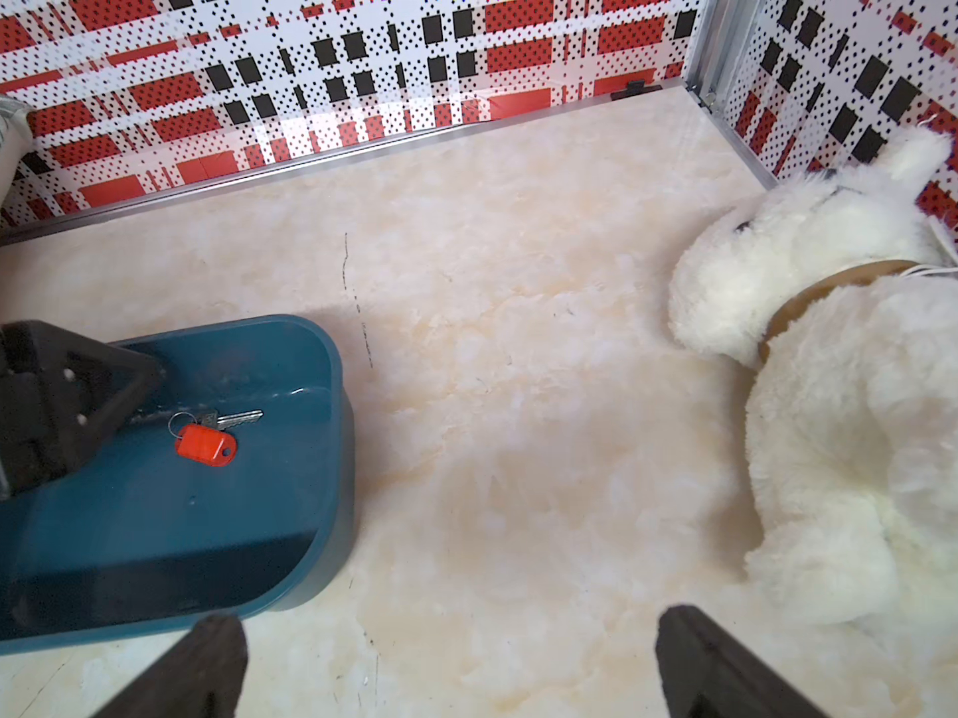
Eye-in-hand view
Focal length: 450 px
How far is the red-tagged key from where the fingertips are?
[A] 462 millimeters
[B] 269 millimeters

[B]

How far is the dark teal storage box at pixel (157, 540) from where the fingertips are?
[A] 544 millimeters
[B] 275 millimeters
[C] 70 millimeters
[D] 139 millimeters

[B]

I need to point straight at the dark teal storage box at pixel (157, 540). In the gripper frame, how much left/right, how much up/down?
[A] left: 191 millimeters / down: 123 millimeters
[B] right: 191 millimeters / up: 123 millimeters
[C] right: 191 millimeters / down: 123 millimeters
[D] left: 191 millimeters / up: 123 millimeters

[A]

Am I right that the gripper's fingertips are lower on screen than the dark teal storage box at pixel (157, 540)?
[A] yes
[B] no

[A]

